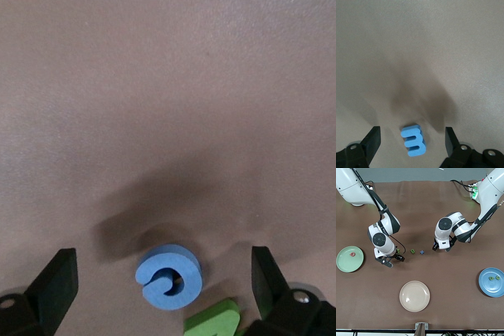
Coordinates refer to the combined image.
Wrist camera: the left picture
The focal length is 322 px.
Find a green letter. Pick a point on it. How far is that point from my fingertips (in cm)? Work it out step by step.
Where the fingertips would meet: pixel (163, 255), depth ≈ 16.4 cm
Green letter: pixel (216, 322), depth ≈ 15.9 cm
Forward = object depth − fingertip depth = 15.9 − 16.4 = -0.5 cm
Right of the fingertips ≈ 2.6 cm
Down from the fingertips ≈ 3.2 cm
Straight-line distance = √(forward² + right² + down²) = √((-0.5)² + 2.6² + 3.2²) = 4.2 cm
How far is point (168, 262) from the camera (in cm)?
15.3
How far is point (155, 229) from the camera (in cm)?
15.9
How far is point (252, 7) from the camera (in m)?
0.137
